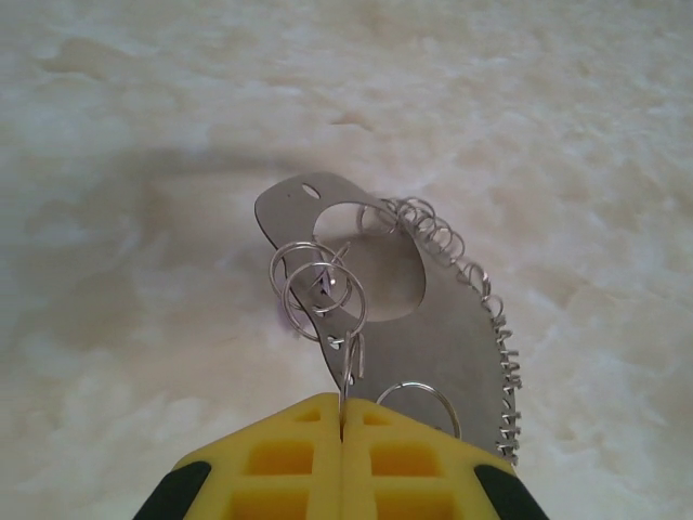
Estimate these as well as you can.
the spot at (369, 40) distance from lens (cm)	29.7
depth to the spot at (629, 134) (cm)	34.0
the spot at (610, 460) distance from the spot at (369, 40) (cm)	30.2
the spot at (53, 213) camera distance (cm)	20.0
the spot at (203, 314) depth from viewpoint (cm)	20.3
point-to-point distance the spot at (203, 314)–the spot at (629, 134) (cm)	35.4
